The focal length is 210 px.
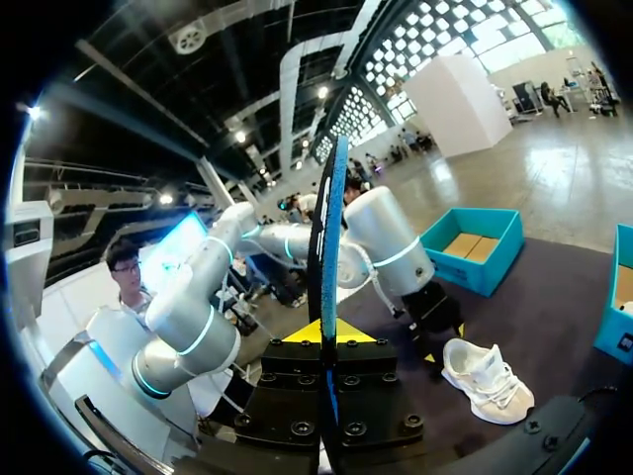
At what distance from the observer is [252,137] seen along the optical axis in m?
6.22

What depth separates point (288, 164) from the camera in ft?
23.21

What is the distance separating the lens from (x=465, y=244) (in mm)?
777

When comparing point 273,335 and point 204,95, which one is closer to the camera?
point 273,335

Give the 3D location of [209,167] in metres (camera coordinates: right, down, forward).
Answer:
(-3.833, -2.388, 5.471)

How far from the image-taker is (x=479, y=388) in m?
0.25

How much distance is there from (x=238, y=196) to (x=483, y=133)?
324.11 inches

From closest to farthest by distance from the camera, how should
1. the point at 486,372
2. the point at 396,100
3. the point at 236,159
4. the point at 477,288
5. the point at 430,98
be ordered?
the point at 486,372
the point at 477,288
the point at 430,98
the point at 396,100
the point at 236,159

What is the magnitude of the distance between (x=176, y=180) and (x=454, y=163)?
8.29m

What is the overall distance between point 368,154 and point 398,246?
24.745 ft

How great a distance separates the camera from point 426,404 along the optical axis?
355 mm

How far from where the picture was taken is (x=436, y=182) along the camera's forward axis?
4.29 m

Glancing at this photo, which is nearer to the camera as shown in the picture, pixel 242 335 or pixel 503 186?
pixel 503 186

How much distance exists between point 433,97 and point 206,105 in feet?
19.93

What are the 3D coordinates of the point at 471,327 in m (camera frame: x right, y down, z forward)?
(0.407, 0.242, 0.466)

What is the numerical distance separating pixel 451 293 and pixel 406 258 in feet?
1.51

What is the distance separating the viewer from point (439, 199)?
135.43 inches

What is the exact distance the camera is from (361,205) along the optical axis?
1.054 ft

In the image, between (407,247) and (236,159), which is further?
(236,159)

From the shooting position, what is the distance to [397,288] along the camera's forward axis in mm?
339

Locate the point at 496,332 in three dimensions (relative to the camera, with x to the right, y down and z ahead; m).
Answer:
(0.446, 0.239, 0.391)

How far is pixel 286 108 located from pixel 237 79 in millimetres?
2052

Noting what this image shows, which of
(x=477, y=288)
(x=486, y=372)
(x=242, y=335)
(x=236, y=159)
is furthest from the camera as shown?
(x=236, y=159)
